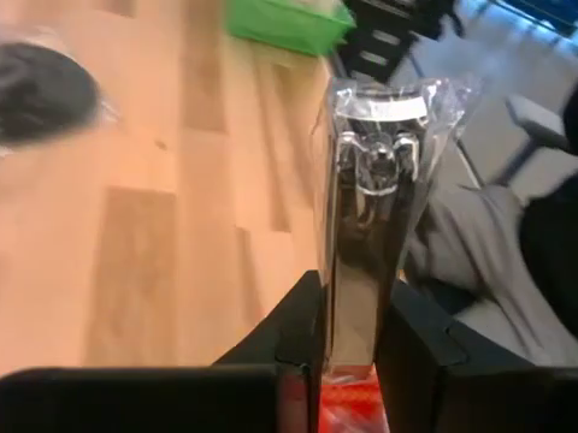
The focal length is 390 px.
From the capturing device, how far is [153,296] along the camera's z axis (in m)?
0.24

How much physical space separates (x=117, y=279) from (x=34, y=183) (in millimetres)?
87

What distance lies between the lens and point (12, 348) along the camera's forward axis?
20.4 centimetres

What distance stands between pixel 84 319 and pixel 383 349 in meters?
0.20

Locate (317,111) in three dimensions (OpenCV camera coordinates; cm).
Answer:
(3.2, -11.6, 43.0)

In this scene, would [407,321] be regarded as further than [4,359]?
No

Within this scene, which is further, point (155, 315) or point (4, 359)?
point (155, 315)

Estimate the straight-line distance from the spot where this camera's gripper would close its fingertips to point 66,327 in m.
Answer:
0.18

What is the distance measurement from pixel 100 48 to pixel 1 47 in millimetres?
88

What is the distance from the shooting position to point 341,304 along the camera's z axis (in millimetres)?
78

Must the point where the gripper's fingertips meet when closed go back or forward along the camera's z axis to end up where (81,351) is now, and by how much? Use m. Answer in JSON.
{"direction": "forward", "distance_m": 0.105}

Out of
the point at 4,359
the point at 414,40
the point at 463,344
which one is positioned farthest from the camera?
the point at 414,40

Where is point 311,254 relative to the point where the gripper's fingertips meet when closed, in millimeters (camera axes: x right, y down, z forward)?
(0, 10, 199)

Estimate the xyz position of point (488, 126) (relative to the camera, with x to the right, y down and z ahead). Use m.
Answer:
(1.348, -0.607, 2.543)

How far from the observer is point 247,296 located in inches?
10.48

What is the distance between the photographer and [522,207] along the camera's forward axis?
2.522ft

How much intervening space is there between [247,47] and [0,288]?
13.88 inches

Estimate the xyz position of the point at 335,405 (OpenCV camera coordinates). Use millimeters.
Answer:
(27, 110, 222)

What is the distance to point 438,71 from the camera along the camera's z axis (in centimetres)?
279.5

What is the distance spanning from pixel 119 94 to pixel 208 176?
10.8cm

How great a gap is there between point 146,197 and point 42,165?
0.07 meters

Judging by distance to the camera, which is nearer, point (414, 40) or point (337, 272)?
point (337, 272)

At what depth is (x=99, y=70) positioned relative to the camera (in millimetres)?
348

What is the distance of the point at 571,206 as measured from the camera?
0.68 meters

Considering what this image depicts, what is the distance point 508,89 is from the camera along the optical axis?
310.3 centimetres

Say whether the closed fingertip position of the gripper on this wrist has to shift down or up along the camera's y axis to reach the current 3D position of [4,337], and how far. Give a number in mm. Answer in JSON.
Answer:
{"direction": "down", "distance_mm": 41}

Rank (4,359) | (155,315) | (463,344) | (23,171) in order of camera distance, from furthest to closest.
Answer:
(23,171), (155,315), (4,359), (463,344)
